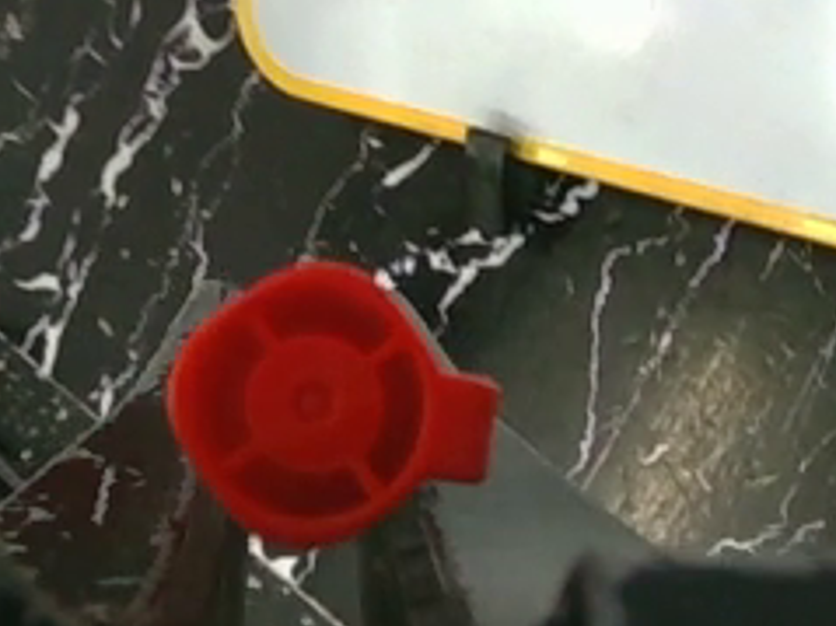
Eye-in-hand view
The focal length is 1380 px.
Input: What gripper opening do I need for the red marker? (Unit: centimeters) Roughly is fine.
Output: 2
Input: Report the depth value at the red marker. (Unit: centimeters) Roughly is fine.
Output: 9
